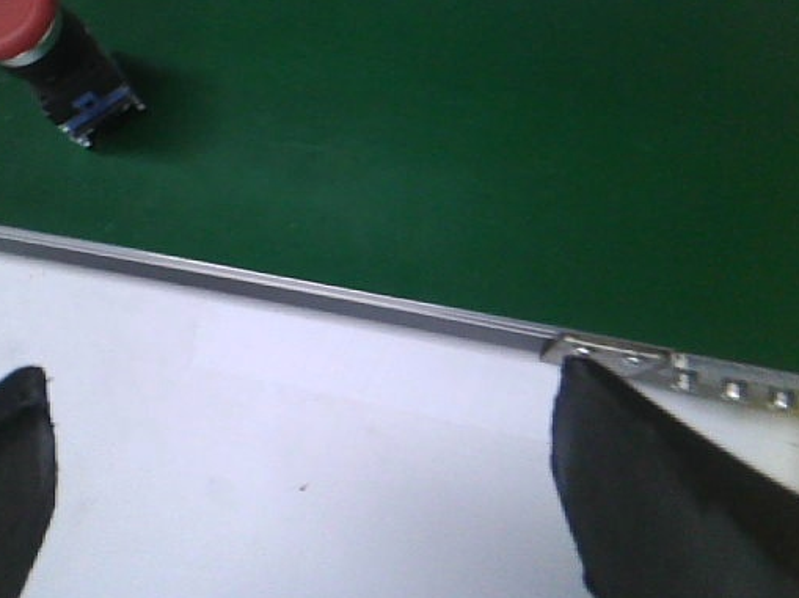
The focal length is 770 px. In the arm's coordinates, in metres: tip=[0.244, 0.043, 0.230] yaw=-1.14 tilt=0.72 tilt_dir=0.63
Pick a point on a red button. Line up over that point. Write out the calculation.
Red button: at (0, 0)
Spot straight below the gripper: (411, 461)
Error right in the image ~ -0.104 m
Error up in the image ~ 0.129 m
Image right, in the arm's axes = (cos(yaw), sin(yaw)) = (cos(-1.14), sin(-1.14)) = (0.418, -0.909)
Image up, in the arm's axes = (-sin(yaw), cos(yaw)) = (0.909, 0.418)
Move = error right * image right + error up * image up = -0.104 * (0.418, -0.909) + 0.129 * (0.909, 0.418) = (0.074, 0.148) m
New position = tip + move = (0.244, 0.043) + (0.074, 0.148) = (0.318, 0.191) m
Distance to move = sqrt(0.074**2 + 0.148**2) = 0.165 m
Lined up before the move (within 0.02 m)? 0.165 >= 0.02, so no
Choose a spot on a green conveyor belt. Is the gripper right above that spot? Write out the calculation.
Green conveyor belt: at (531, 127)
Spot straight below the gripper: (411, 461)
Error right in the image ~ 0.054 m
Error up in the image ~ 0.110 m
Image right, in the arm's axes = (cos(yaw), sin(yaw)) = (cos(-1.14), sin(-1.14)) = (0.418, -0.909)
Image up, in the arm's axes = (-sin(yaw), cos(yaw)) = (0.909, 0.418)
Move = error right * image right + error up * image up = 0.054 * (0.418, -0.909) + 0.110 * (0.909, 0.418) = (0.123, -0.003) m
New position = tip + move = (0.244, 0.043) + (0.123, -0.003) = (0.367, 0.040) m
Distance to move = sqrt(0.123**2 + (-0.003)**2) = 0.123 m
Lined up (within 0.02 m)? 0.123 >= 0.02, so no
